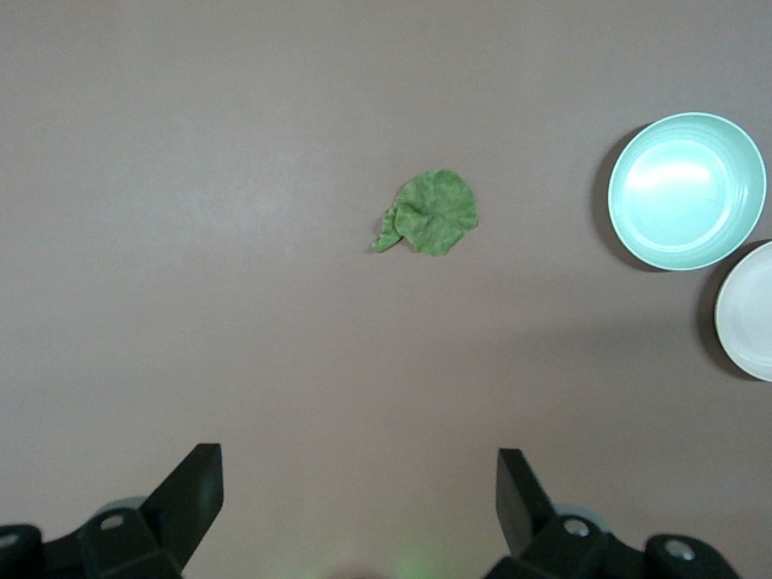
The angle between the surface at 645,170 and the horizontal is 3 degrees.
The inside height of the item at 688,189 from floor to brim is 1.8 centimeters.
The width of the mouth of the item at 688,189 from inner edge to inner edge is 18.3 centimeters.
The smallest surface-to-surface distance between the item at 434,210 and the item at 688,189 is 16.6 centimeters.
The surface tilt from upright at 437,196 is 82 degrees.
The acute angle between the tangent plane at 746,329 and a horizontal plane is 3 degrees.
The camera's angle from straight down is 8 degrees.
